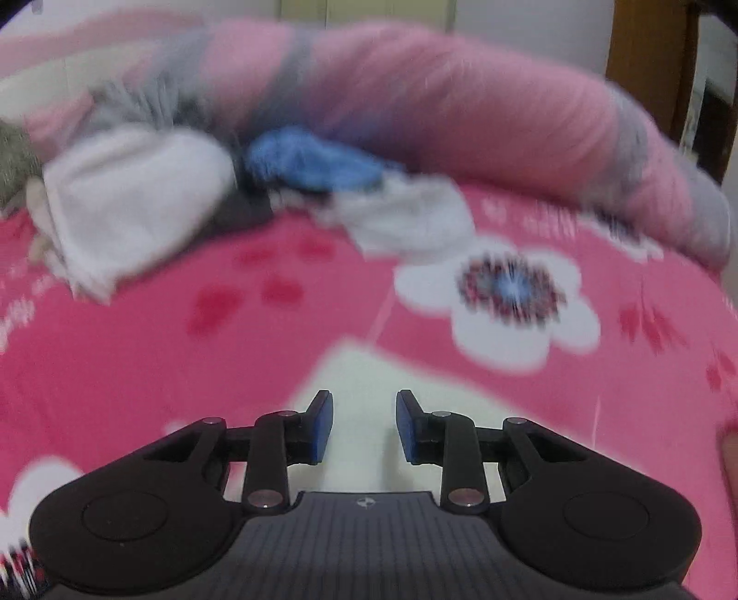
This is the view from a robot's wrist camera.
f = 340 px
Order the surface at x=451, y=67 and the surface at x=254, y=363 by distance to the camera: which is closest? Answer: the surface at x=254, y=363
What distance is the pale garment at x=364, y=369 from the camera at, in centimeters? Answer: 27.2 cm
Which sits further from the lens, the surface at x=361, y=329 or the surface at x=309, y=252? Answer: the surface at x=309, y=252
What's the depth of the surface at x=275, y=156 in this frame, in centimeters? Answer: 43.1 cm
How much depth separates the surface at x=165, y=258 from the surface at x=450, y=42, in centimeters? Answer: 5.5 cm
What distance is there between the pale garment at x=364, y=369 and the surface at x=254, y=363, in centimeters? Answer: 9.1 cm
